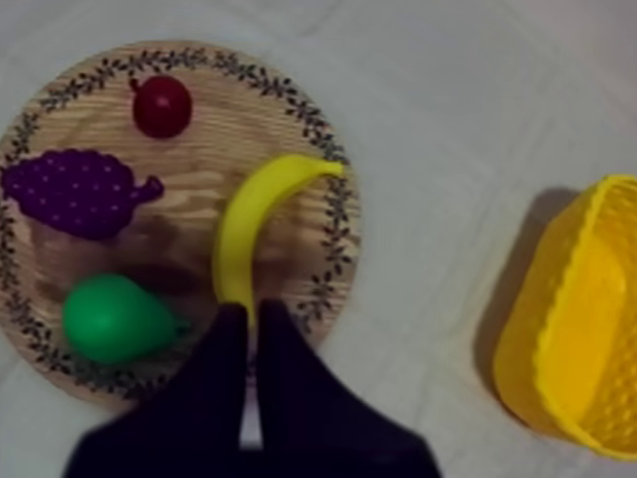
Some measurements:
How far off is the curved yellow banana @ (285, 174) from the small red fruit @ (163, 104) (millimeters)? Answer: 105 mm.
Edge to edge, how wide is the small red fruit (millimeters)? Answer: 45 mm.
For this image, determine the depth of the curved yellow banana. In millimeters, please. Answer: 393 mm.
